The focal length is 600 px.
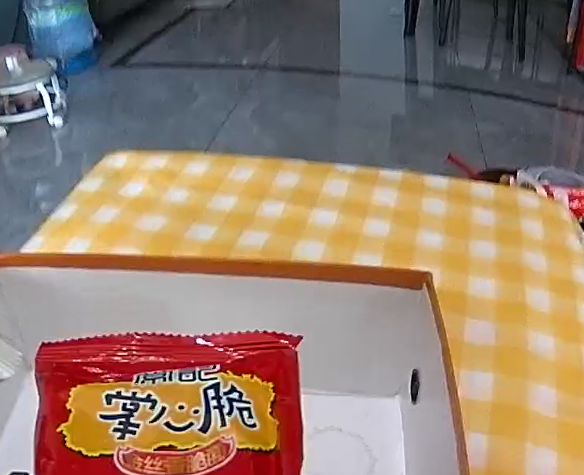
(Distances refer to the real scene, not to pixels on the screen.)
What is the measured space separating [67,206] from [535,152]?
62.30 inches

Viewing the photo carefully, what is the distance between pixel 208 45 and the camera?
2587 mm

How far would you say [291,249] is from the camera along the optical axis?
58.0 cm

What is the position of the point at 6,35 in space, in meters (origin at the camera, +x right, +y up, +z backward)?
(-1.171, 0.925, -2.309)

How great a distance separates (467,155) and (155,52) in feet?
4.735

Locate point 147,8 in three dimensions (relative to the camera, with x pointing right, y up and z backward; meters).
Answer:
(-0.768, 1.354, -3.278)

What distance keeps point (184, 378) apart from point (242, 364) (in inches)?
0.59

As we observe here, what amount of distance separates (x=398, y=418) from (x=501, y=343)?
0.130 m

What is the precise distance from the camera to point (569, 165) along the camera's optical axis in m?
1.776

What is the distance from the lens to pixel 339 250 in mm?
581

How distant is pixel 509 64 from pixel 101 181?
235.5 centimetres

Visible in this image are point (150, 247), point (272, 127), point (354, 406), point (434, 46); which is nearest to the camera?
point (354, 406)

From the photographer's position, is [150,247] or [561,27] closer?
[150,247]

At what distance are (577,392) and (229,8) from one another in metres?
3.133

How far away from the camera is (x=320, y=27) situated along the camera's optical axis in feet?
9.468

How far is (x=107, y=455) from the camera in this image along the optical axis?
129mm

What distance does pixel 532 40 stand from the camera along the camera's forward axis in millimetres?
2956

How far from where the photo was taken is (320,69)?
231.8 centimetres

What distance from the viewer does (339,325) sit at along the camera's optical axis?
0.392m

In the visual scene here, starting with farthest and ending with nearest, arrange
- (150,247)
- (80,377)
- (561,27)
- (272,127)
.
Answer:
(561,27)
(272,127)
(150,247)
(80,377)

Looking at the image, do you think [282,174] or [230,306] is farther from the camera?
[282,174]

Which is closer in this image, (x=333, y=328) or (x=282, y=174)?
(x=333, y=328)

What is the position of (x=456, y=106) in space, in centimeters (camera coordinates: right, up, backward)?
(59.2, 47.2, -207.0)
